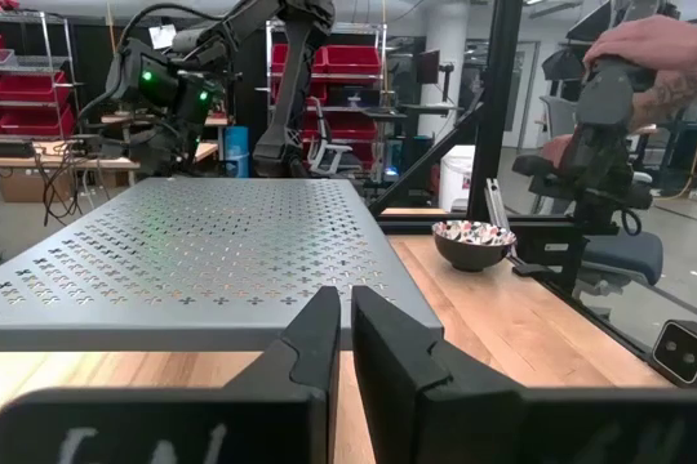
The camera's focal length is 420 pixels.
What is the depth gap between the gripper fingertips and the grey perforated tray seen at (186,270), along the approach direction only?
0.117m in the pointing direction.
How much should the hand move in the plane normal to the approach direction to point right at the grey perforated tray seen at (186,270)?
You'd move 0.079m to the left and 0.042m down.
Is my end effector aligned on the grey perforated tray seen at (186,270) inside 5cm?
Nope
